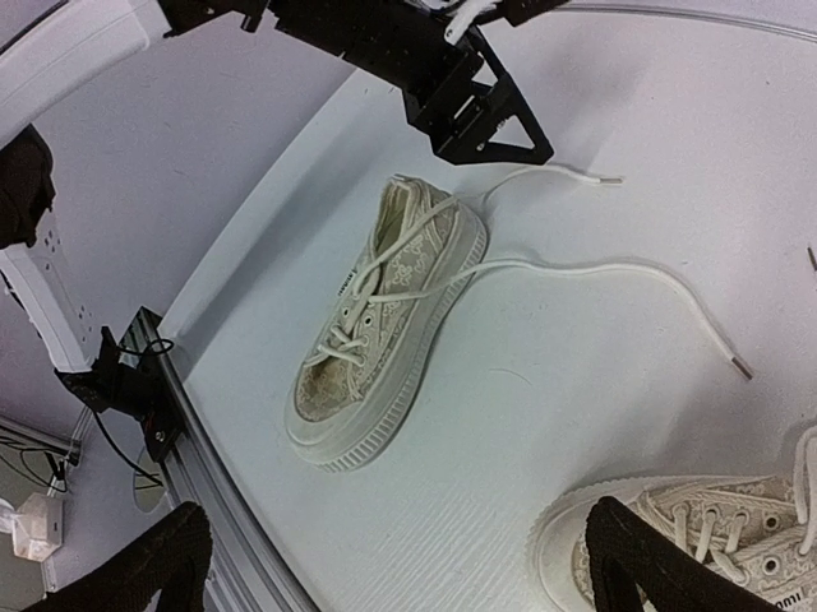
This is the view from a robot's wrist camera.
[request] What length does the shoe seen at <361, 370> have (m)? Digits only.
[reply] 0.234
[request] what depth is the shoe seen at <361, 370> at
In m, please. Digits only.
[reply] 0.316
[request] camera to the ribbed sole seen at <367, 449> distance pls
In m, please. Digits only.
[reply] 0.319
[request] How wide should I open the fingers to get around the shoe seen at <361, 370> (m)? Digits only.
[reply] 0.082
